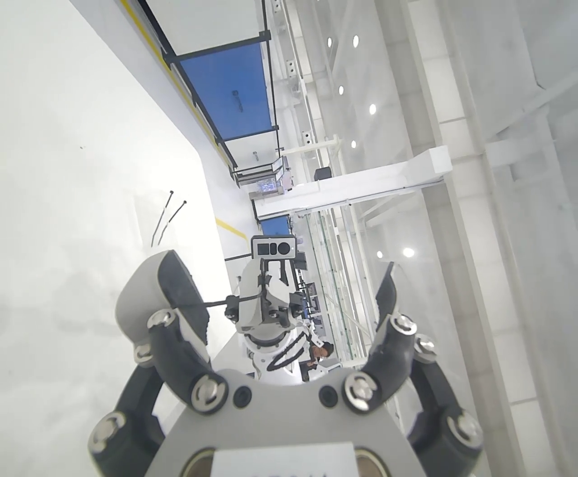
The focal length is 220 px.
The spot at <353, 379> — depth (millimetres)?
64mm
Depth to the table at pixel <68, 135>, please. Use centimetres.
22.2cm
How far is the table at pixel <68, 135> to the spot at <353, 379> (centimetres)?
35.4cm
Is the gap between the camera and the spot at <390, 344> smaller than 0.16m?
Yes
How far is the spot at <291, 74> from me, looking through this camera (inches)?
168.7in
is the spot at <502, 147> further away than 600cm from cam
No
